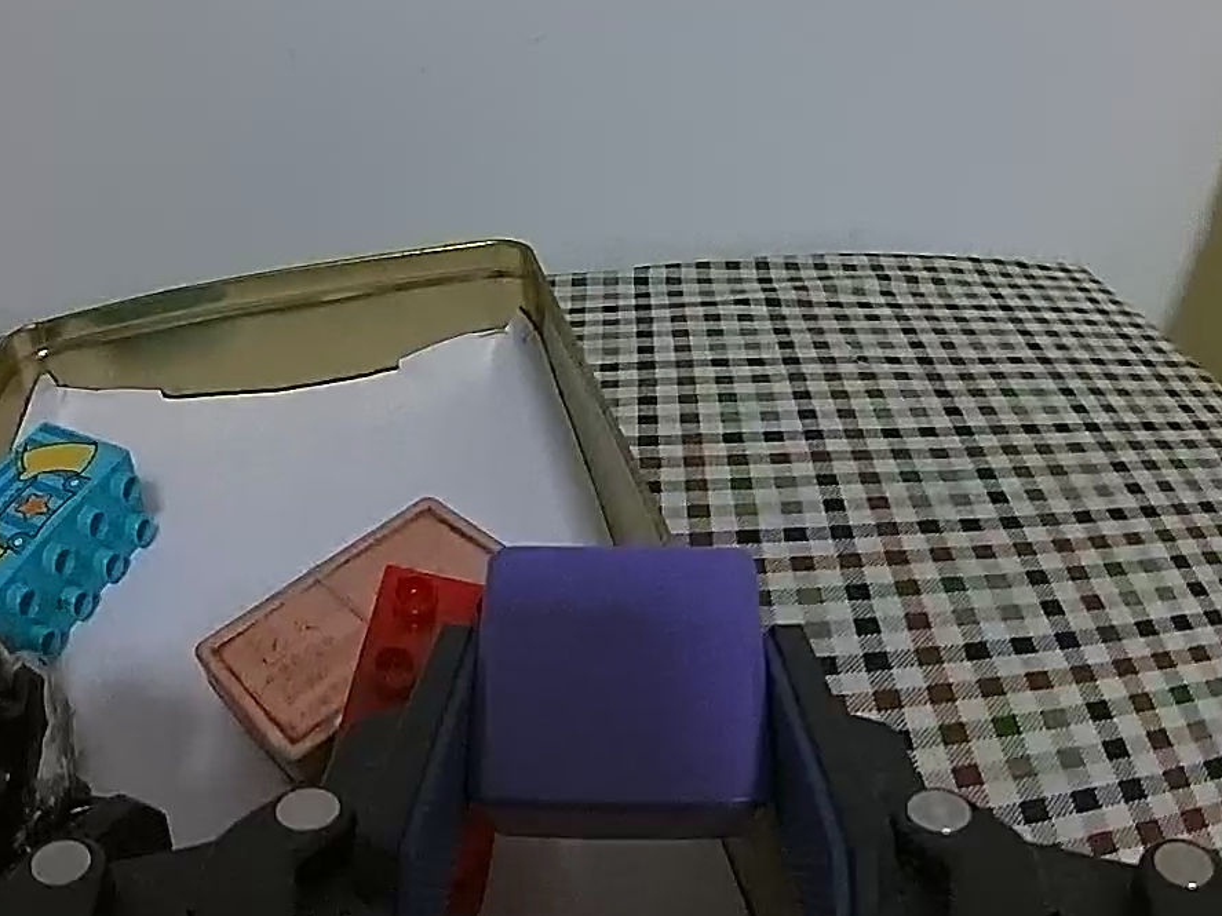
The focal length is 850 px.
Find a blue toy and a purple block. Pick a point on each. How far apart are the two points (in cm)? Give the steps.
Blue toy: pixel (50, 528), depth: about 18.5 cm
Purple block: pixel (616, 664), depth: about 10.7 cm
Difference in the image plane: about 14.7 cm
Depth difference = 18.5 - 10.7 = 7.8 cm
Distance = sqrt(difference in the image plane^2 + depth difference^2) = sqrt(14.7^2 + 7.8^2) = 16.6 cm
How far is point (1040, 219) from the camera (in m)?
0.396
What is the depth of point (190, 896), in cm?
6.6
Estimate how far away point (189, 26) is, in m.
0.306
